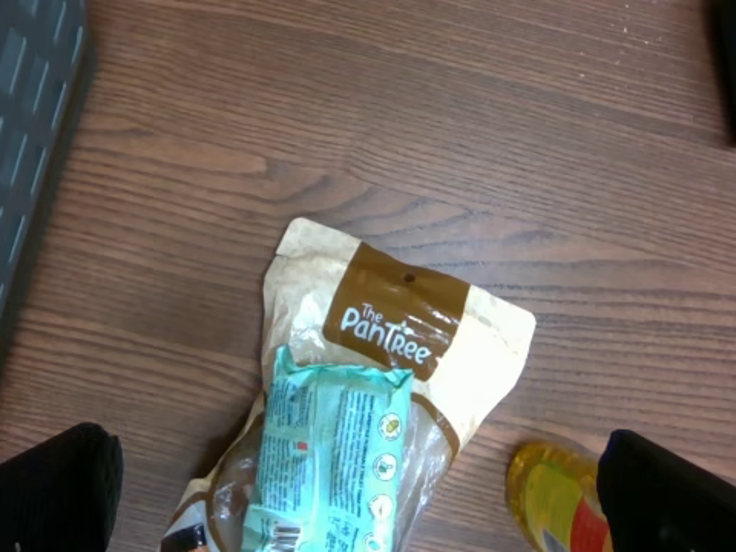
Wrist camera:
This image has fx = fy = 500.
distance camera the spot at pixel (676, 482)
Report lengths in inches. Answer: 3.0 inches
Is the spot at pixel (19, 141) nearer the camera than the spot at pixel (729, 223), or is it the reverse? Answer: the spot at pixel (19, 141)
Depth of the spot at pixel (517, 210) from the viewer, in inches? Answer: 12.6 inches
